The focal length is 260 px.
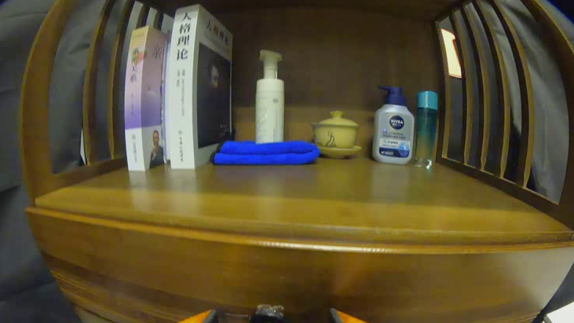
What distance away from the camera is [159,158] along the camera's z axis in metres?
0.34

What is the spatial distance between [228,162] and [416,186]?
224 mm

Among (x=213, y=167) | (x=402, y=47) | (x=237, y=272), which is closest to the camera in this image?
(x=237, y=272)

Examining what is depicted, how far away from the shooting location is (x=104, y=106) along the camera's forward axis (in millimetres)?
294

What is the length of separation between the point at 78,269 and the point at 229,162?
22.7 cm

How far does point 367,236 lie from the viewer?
13.3 centimetres

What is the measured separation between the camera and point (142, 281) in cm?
14.3

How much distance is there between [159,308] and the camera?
0.469ft

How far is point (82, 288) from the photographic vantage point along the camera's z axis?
0.510 feet

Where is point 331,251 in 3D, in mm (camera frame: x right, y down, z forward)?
(24, 54, 127)

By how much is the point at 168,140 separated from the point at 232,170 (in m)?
0.10

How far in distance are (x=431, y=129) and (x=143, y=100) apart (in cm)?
41.5

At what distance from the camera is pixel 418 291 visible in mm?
122

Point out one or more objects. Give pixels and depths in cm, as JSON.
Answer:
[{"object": "lidded teacup", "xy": [336, 133], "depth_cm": 37.6}, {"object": "counter", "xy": [305, 196], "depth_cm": 19.4}, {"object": "wooden cabinet", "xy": [305, 267], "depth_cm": 12.9}]

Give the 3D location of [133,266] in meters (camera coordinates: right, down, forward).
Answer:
(-0.109, 0.079, 0.143)

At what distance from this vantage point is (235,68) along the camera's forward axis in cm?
47.4

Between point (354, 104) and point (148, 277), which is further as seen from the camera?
point (354, 104)

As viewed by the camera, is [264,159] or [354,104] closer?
[264,159]
